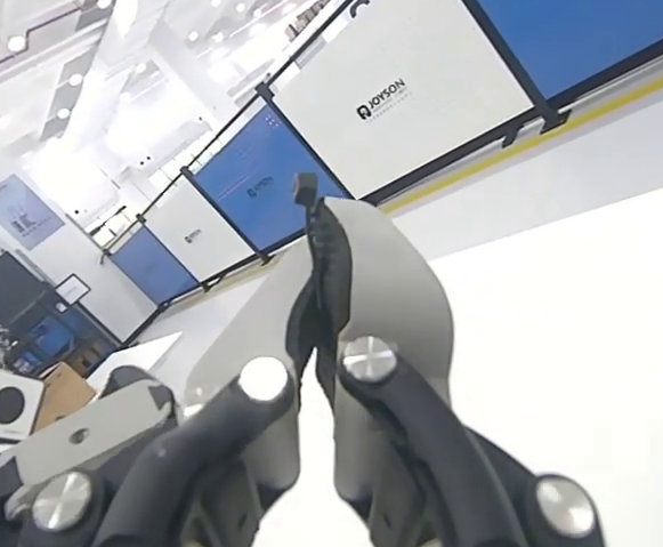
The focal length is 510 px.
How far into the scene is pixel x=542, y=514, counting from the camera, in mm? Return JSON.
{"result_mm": 68}

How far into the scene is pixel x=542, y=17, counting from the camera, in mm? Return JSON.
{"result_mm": 1921}

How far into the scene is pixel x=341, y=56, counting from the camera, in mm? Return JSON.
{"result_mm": 2596}

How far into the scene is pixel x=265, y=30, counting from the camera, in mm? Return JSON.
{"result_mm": 5698}

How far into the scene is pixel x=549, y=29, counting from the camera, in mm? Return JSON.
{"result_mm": 1943}

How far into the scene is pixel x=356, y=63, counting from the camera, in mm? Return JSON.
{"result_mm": 2572}

